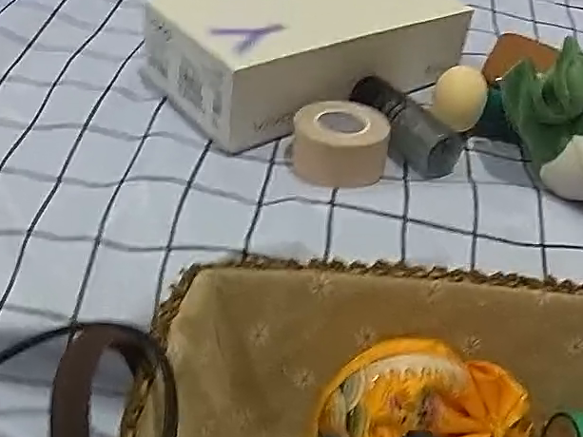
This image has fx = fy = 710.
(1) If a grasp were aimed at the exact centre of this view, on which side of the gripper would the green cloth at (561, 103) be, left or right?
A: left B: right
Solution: B: right
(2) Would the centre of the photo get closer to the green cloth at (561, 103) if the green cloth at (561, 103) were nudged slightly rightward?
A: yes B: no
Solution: B: no
